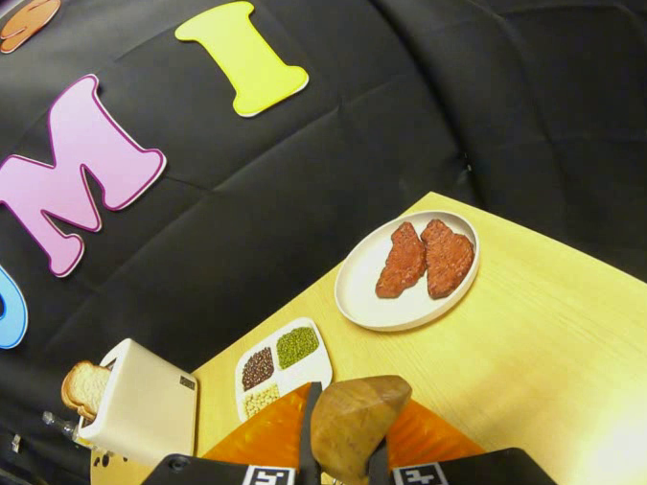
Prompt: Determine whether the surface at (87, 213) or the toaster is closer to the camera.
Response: The toaster.

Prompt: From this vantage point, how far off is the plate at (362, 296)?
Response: 398 mm.

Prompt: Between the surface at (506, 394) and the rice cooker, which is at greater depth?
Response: No rice cooker visible.

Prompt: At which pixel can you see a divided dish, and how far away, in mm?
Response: (285, 363), 373 mm

